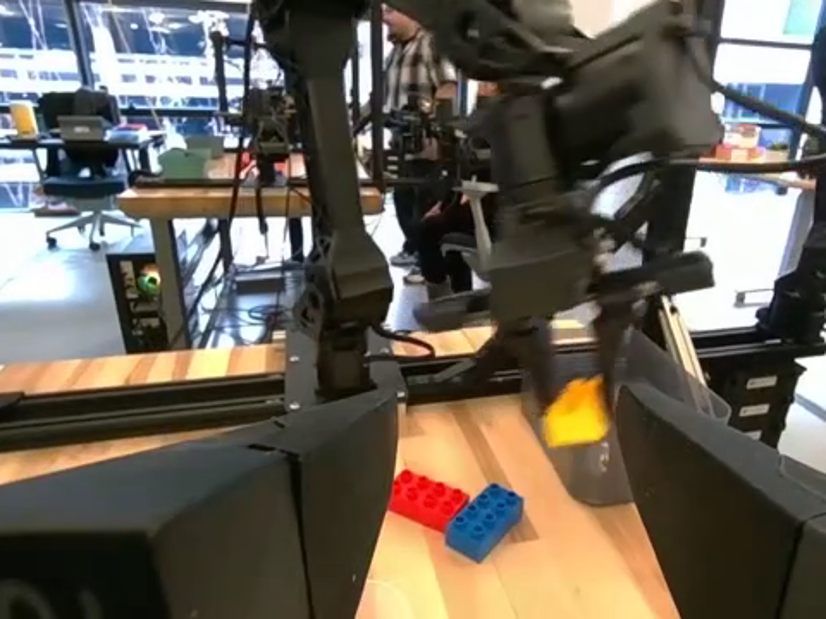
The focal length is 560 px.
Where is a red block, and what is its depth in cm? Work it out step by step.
Pixel: (427, 501)
Endpoints: (419, 521), (434, 482)
Size in the image = sqrt((434 - 419)^2 + (521 - 482)^2) = 42 px
Actual size: about 3.3 cm
Distance = focal length * actual size / size in the image = 560 * 3.3 / 42 = 44.0 cm
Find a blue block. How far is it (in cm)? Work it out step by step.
Pixel: (480, 525)
Endpoints: (458, 550), (511, 492)
Size in the image = sqrt((511 - 458)^2 + (550 - 492)^2) = 79 px
Actual size: about 6.3 cm
Distance = focal length * actual size / size in the image = 560 * 6.3 / 79 = 44.7 cm
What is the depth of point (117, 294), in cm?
224.3
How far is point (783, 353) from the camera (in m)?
0.726
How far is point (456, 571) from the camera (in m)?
0.402
